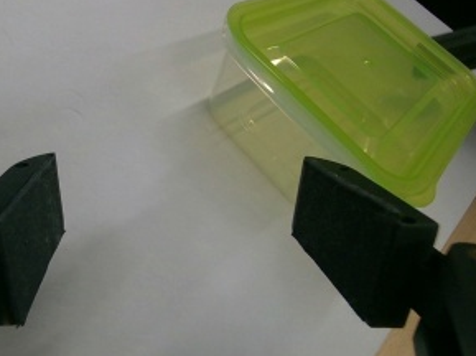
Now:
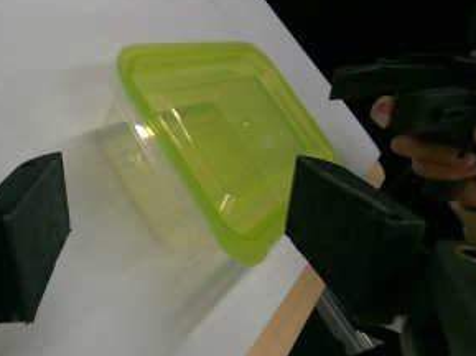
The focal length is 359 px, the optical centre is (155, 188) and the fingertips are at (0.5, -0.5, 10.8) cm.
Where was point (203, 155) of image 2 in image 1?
[329, 98]
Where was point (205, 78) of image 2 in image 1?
[314, 25]
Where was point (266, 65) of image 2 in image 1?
out of view
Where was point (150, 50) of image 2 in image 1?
[256, 4]
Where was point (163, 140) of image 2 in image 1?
[291, 88]
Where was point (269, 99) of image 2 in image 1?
[381, 33]
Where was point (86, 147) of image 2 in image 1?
[196, 118]
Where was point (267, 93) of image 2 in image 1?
[376, 26]
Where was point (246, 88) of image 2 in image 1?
[355, 25]
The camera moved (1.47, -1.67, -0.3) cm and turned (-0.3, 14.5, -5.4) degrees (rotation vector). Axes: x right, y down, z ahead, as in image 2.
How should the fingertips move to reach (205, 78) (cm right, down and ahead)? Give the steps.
Match in image 1: (314, 25)
Lens distortion: small
With the camera's turn undone = (314, 25) rotated by (0.3, -14.5, 5.4) degrees = (228, 46)
Shift in y = 46 - 78 = -32 px
Pixels from centre = 46 - 188 = -142 px
Depth = (focal length * move down - pixels from centre * move ahead) / shift = (359 * (-1.67) - (-142) * (-0.3)) / (-32) = (-599.53 - 42.6) / (-32) = -642.13 / (-32) = 20.1 cm
Right of the camera = (x - centre x) * depth / focal length = (205 - 155) * 20.1 / 359 = 2.8 cm
Down from the camera = (y - centre y) * depth / focal length = (78 - 188) * 20.1 / 359 = -6.2 cm
Offset = (right, down, depth) - fingertips = (2.8, -6.2, 20.1) - (0.5, -0.5, 10.8) = (2.3, -5.7, 9.3) cm
Between the fingers? no
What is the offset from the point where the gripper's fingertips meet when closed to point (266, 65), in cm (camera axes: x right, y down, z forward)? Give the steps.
Match in image 1: out of view, so can't triangulate
Estimated depth ≈ 24.6 cm
Right of the camera = (x - centre x) * depth / focal length = (266 - 155) * 24.6 / 359 = 7.6 cm
Down from the camera = (y - centre y) * depth / focal length = (65 - 188) * 24.6 / 359 = -8.4 cm
Offset = (right, down, depth) - fingertips = (7.6, -8.4, 24.6) - (0.5, -0.5, 10.8) = (7.1, -7.9, 13.8) cm
Between the fingers? no
